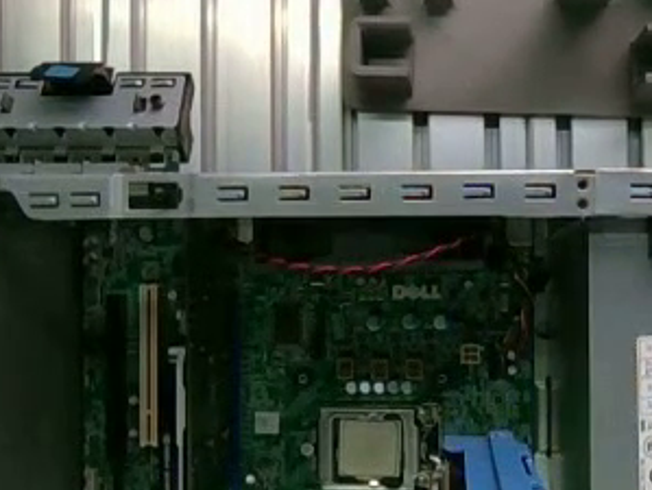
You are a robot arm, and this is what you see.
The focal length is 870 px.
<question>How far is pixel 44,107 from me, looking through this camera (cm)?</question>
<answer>~37.3 cm.</answer>
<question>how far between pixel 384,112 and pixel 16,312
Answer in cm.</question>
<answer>~21.4 cm.</answer>
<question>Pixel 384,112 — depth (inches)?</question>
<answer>~19.0 in.</answer>
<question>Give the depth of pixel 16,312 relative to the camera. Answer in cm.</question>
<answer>~39.4 cm.</answer>
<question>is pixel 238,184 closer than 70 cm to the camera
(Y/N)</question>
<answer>Y.</answer>
